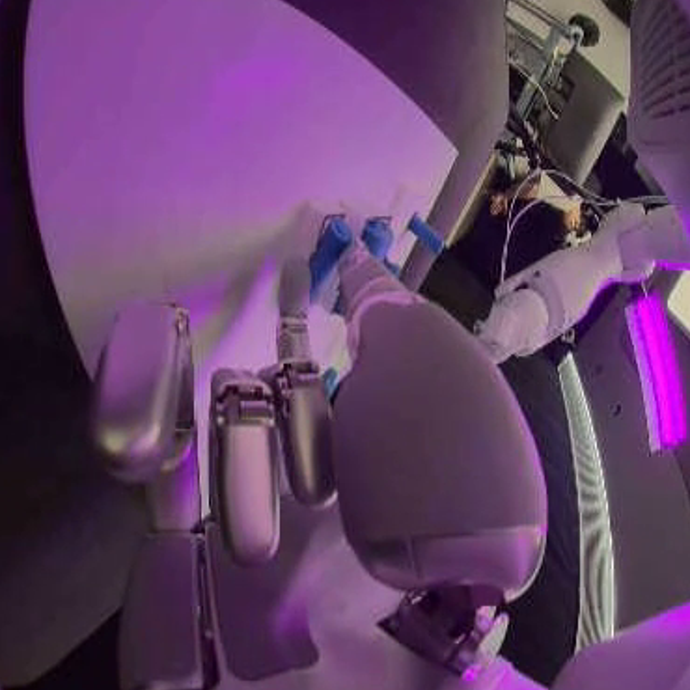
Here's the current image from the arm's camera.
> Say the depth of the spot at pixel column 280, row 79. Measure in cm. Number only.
7.0
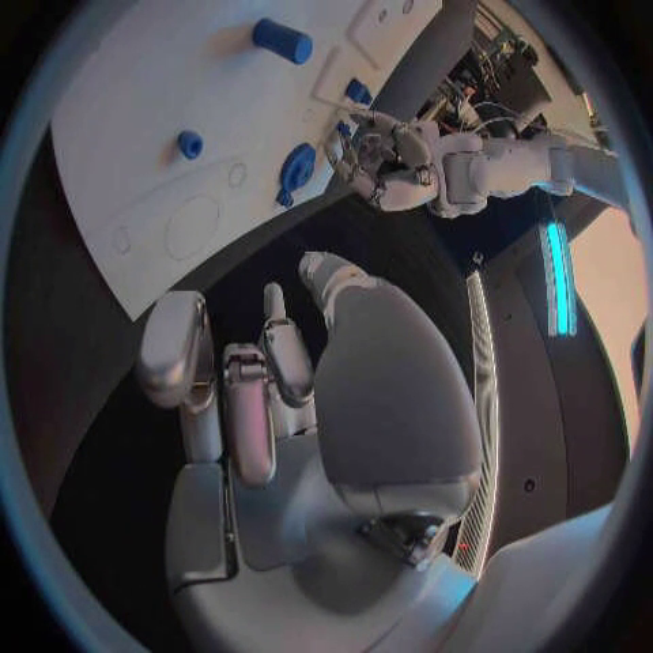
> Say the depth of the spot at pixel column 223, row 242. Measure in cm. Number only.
20.8
